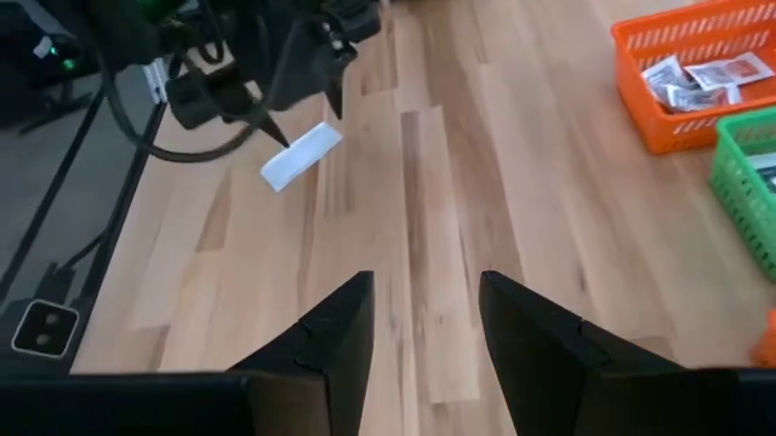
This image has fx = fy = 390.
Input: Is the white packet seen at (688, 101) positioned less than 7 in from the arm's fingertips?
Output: No
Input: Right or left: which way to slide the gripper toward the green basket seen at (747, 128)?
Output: Right
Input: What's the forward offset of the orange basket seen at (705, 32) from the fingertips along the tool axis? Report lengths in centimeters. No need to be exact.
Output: ~27 cm
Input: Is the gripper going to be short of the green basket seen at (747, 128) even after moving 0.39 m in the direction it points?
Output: No
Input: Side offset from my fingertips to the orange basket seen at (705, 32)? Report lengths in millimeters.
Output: 251 mm right
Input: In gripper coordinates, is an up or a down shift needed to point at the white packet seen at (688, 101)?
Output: Up
